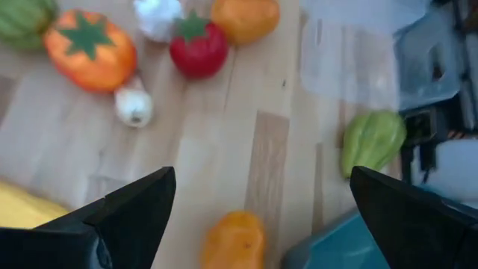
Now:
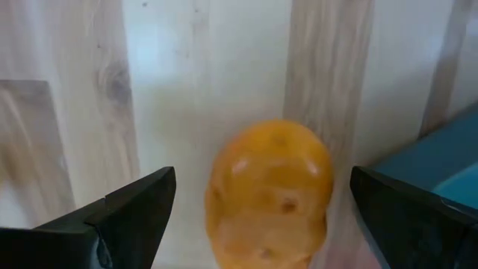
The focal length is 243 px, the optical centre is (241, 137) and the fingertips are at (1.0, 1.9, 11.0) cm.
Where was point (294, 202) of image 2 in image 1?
[250, 243]
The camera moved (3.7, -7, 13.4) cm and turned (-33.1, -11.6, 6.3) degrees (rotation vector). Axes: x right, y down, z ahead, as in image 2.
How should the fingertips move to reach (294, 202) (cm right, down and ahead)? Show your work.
Match in image 1: (250, 243)
Lens distortion: small
With the camera's turn undone = (250, 243) rotated by (33.1, 11.6, -6.3) degrees = (303, 93)
Disparity in y = 93 - 202 = -109 px
Pixels from centre = 93 - 137 = -44 px
Depth = (focal length * move down - pixels from centre * move ahead) / disparity = (243 * (-7) - (-44) * 13.4) / (-109) = (-1701 - (-589.6)) / (-109) = -1111.4 / (-109) = 10.2 cm
Right of the camera = (x - centre x) * depth / focal length = (294 - 241) * 10.2 / 243 = 2.2 cm
Down from the camera = (y - centre y) * depth / focal length = (202 - 137) * 10.2 / 243 = 2.7 cm
Offset = (right, down, depth) - fingertips = (2.2, 2.7, 10.2) - (1.0, 1.9, 11.0) = (1.2, 0.8, -0.8) cm
Between the fingers? yes
